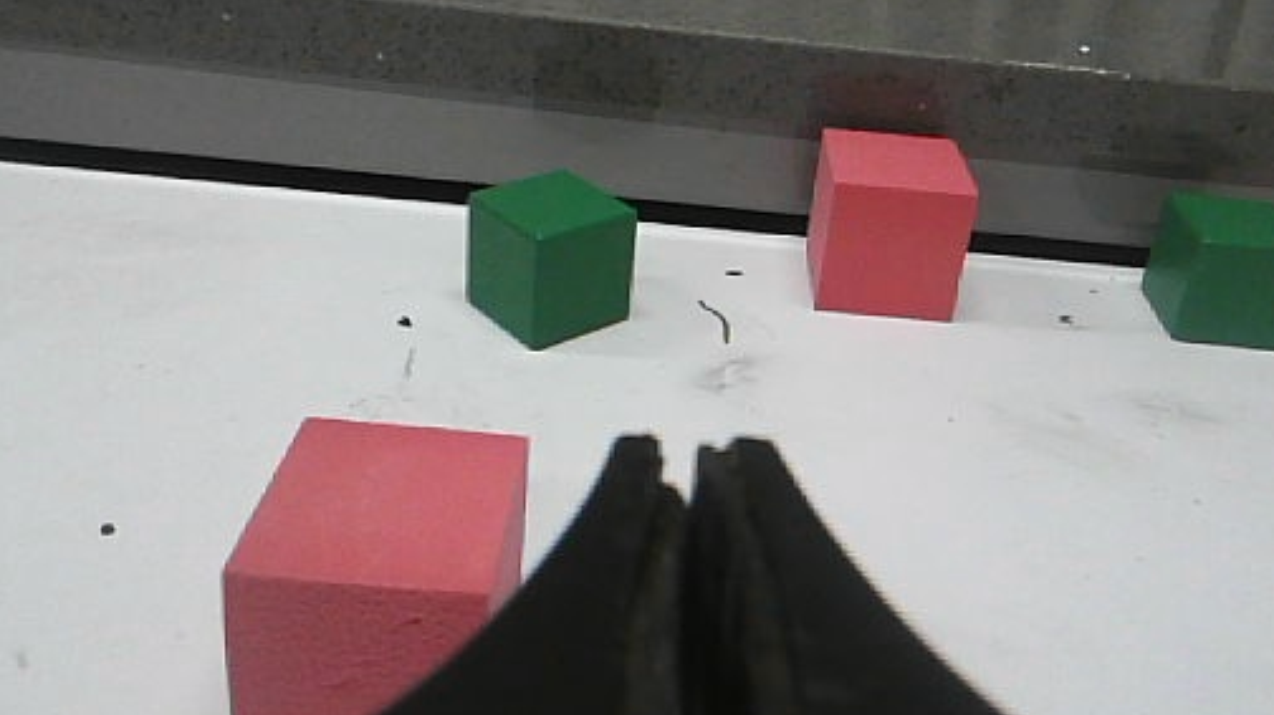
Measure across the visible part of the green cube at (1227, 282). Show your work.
Real size ~ 6.6 cm
Endpoints: (1217, 345), (1241, 198)
Size in pixels = sqrt((1241 - 1217)**2 + (345 - 198)**2) = 149 px
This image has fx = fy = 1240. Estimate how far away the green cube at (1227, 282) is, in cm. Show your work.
Distance = focal length * real size / size in pixels = 1240 * 6.6 / 149 = 54.9 cm
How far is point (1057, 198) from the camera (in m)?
0.580
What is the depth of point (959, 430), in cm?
45.7
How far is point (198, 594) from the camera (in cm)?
34.6
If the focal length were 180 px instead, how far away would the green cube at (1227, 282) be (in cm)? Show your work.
Distance = focal length * real size / size in pixels = 180 * 6.6 / 149 = 8.0 cm
